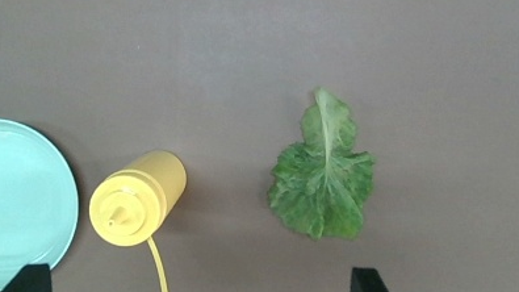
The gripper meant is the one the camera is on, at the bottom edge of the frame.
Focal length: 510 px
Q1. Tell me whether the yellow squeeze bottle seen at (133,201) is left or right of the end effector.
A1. For the yellow squeeze bottle seen at (133,201), it's left.

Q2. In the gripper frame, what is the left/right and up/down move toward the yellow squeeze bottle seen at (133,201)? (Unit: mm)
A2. To line the gripper up with the yellow squeeze bottle seen at (133,201) in its own frame, it should move 76 millimeters left and 59 millimeters down.

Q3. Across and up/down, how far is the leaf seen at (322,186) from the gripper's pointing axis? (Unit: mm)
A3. The alignment correction needed for the leaf seen at (322,186) in the gripper's frame is 108 millimeters right and 90 millimeters down.

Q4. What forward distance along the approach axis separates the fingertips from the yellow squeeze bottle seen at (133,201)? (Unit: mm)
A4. 257 millimeters or so.

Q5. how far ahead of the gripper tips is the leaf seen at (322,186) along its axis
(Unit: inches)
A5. 16 inches forward.

